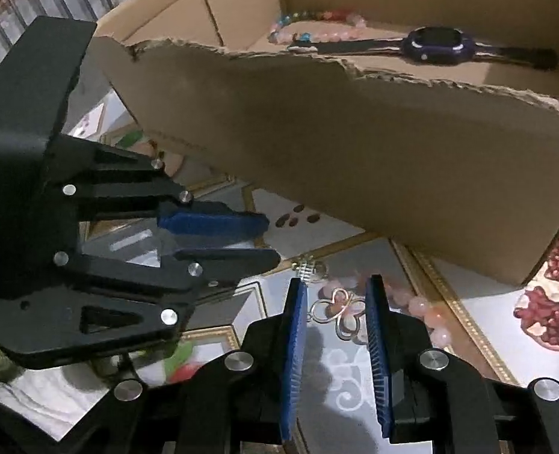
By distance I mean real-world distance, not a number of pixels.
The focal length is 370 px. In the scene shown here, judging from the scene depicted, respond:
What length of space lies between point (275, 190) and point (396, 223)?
0.08 metres

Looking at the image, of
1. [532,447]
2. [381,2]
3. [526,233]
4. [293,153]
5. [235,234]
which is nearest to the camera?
[532,447]

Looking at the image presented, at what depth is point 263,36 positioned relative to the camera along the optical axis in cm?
33.6

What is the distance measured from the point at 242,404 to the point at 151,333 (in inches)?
2.85

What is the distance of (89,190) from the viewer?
163 millimetres

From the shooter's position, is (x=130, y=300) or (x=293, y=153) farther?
(x=293, y=153)

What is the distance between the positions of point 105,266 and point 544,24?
315 millimetres

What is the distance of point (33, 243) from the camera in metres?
0.13

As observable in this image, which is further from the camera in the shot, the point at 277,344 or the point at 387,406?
the point at 277,344

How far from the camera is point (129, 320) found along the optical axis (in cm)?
13.2

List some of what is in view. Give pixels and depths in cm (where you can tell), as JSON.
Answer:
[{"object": "coloured bead bracelet", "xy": [319, 23]}, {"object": "dark watch", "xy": [430, 44], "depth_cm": 23.6}, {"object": "open cardboard box", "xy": [451, 142], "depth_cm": 10.0}]

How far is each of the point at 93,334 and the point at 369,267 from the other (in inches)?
5.10

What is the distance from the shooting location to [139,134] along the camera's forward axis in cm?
30.9

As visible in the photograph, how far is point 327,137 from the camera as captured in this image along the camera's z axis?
0.454ft

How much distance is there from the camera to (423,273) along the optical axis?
16.7cm

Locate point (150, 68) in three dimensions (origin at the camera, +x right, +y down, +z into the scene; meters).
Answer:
(-0.072, -0.082, 0.176)

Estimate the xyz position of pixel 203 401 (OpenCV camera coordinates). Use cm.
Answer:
(-1.7, 3.6, 6.9)

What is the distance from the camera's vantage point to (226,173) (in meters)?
0.24
